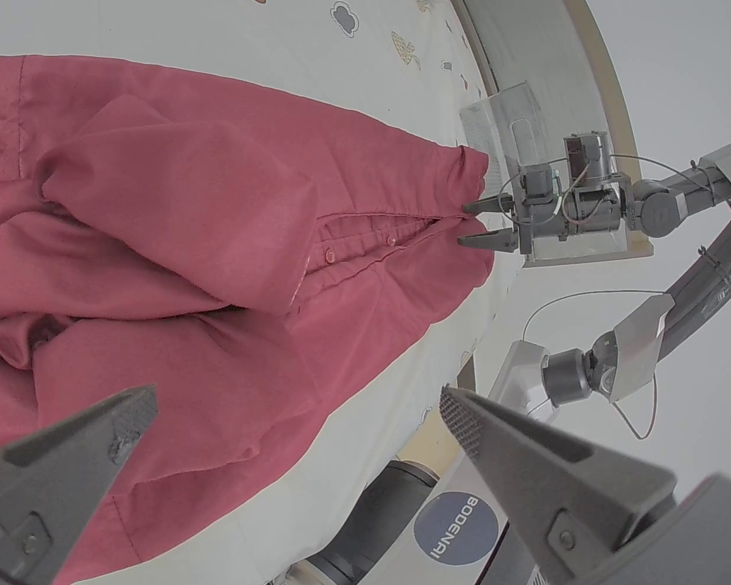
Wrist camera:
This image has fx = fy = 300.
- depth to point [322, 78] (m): 0.247
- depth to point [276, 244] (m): 0.117
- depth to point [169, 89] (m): 0.128
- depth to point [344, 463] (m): 0.275
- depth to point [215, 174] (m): 0.103
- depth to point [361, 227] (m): 0.275
